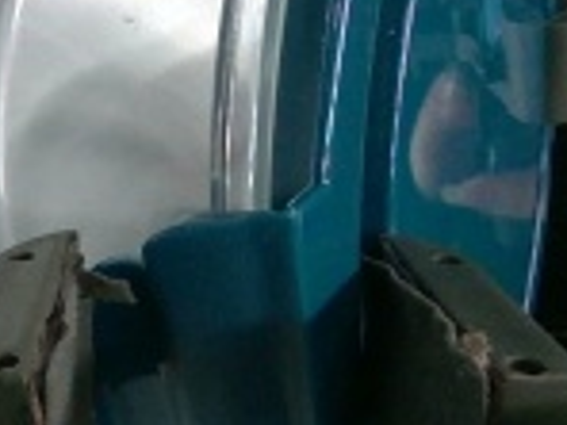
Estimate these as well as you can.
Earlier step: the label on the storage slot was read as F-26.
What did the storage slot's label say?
The storage slot's label said F-26.
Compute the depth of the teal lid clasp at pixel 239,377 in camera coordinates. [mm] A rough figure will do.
94mm
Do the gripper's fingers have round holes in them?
Yes, they do.
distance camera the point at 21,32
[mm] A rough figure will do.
191mm
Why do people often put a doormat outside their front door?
They use it to wipe dirt off their shoes before going inside.
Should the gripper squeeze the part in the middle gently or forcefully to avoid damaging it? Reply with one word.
Gently
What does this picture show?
It is a blurry close-up of a teal piece between two dark gripper fingers, with a pale, cloudy surface on the left and a glossy teal surface on the right.
